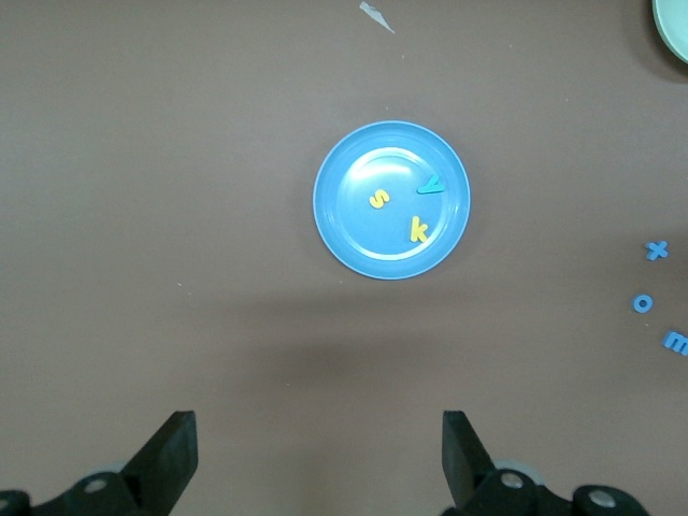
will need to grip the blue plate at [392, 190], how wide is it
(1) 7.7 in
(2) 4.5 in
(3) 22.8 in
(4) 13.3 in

(1) 7.7 in

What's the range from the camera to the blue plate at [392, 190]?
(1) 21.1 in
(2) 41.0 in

(1) 21.1 in

